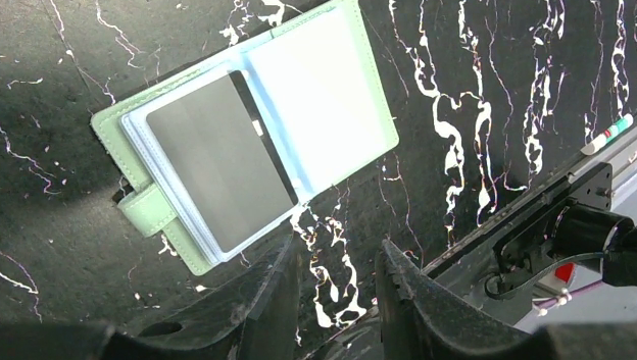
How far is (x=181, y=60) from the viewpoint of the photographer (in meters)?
0.23

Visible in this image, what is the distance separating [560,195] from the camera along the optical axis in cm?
44.7

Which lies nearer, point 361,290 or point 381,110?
point 381,110

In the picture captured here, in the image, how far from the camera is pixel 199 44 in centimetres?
23.0

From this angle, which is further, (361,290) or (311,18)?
(361,290)

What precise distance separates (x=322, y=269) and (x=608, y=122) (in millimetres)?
382

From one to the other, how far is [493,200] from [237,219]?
250 mm

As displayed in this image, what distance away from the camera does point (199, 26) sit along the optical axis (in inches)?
8.96

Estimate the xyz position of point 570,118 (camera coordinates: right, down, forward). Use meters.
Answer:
(0.252, -0.061, 0.427)

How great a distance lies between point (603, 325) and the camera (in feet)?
0.11

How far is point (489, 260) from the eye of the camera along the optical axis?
413 millimetres

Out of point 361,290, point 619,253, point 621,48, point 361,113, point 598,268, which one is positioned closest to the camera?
point 361,113

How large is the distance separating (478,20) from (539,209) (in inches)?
8.31

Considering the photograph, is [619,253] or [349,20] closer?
[349,20]

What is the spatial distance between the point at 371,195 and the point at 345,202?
0.02 m

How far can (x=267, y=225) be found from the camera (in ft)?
0.85

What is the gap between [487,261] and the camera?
0.41 metres

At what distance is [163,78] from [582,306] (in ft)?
1.83

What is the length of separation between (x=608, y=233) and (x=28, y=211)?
0.45 meters

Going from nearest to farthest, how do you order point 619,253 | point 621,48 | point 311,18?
1. point 311,18
2. point 619,253
3. point 621,48

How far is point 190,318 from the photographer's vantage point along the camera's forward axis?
8.0 cm

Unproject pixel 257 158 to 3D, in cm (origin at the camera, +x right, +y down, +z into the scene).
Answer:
(-3.3, -1.2, 24.7)

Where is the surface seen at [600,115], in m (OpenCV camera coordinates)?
(0.305, -0.070, 0.458)
